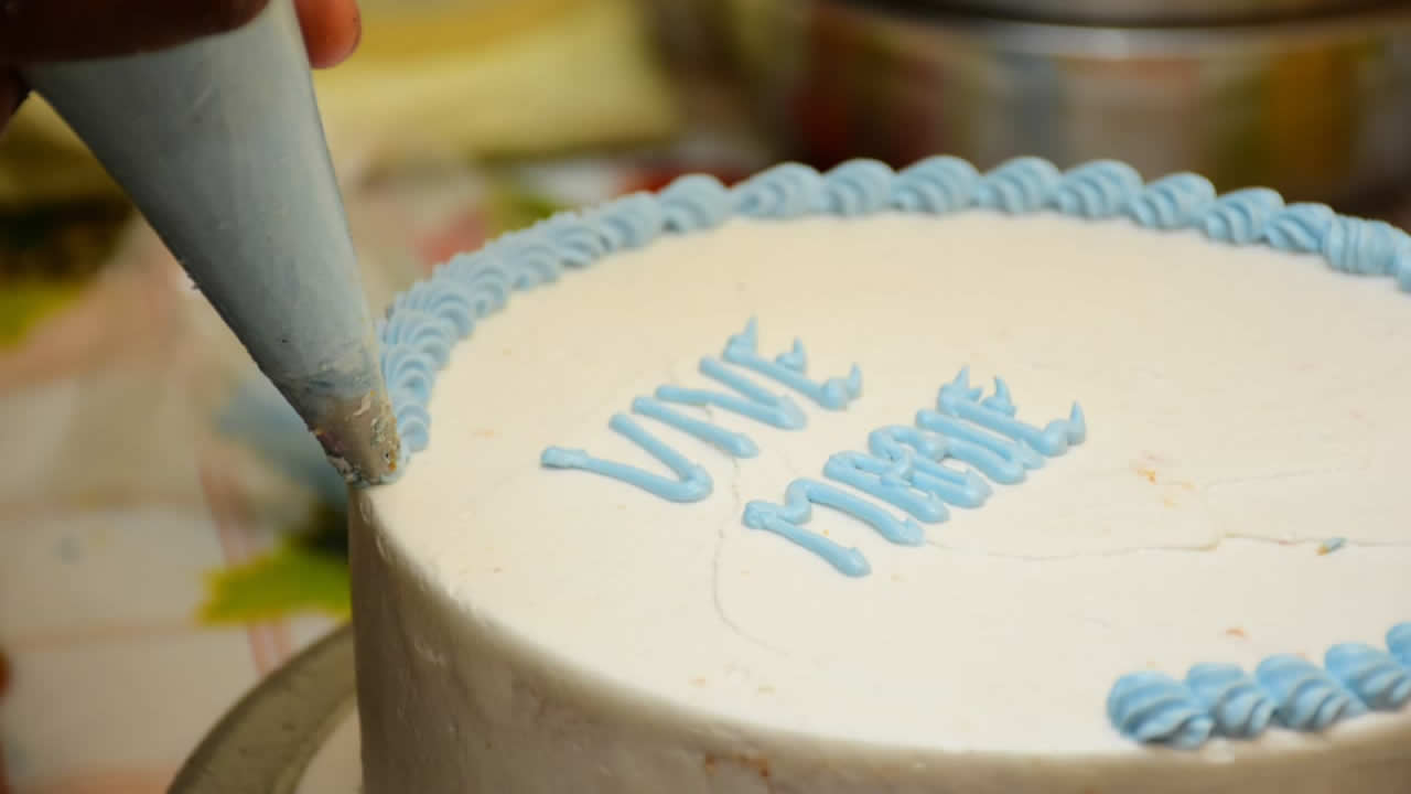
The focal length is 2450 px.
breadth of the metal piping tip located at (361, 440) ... 1.9 cm.
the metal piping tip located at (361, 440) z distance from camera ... 59.5 cm.
